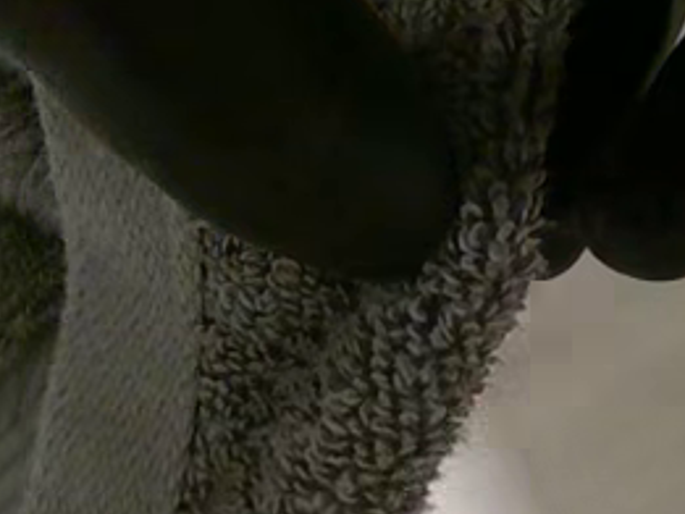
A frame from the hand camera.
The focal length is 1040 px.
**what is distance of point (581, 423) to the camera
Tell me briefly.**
About 24.9 inches from the camera.

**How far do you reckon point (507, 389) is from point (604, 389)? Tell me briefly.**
Approximately 2.7 inches.

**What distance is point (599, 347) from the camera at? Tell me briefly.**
24.6 inches, roughly.

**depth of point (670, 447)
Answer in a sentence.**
Its depth is about 23.6 inches.

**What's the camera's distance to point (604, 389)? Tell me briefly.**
24.5 inches, roughly.

